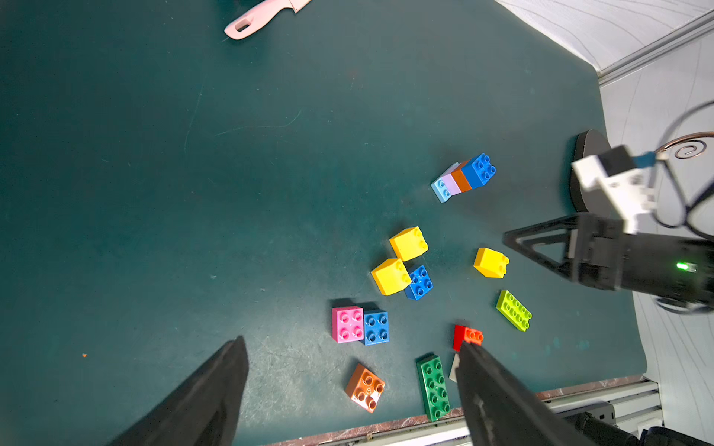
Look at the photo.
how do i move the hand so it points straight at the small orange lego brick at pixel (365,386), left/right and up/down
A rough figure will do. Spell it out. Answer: One inch to the right, then seven inches down
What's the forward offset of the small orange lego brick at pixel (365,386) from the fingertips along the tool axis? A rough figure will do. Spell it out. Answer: Four inches
